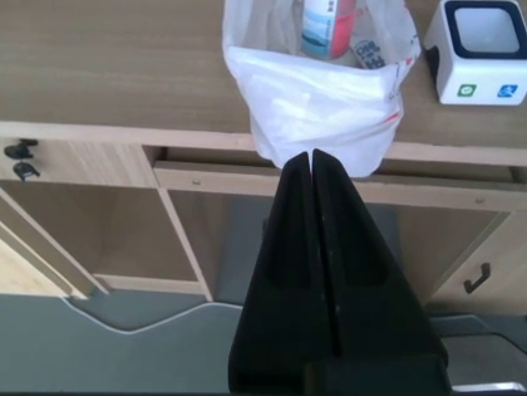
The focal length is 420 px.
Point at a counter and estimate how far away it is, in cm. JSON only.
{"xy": [57, 63], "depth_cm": 52.7}
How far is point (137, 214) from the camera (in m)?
1.072
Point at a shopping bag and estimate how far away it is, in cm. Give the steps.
Pixel: (306, 99)
Endpoints: (225, 57), (409, 68)
Apparent size = √((409 - 225)² + (68 - 57)²) = 184 px
Real size ≈ 17.2 cm
Distance from the camera = focal length × real size / apparent size = 420 × 17.2 / 184 = 39.3 cm
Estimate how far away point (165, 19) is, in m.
0.576
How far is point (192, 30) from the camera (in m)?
0.563
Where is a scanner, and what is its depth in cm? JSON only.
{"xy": [484, 52], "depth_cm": 45.0}
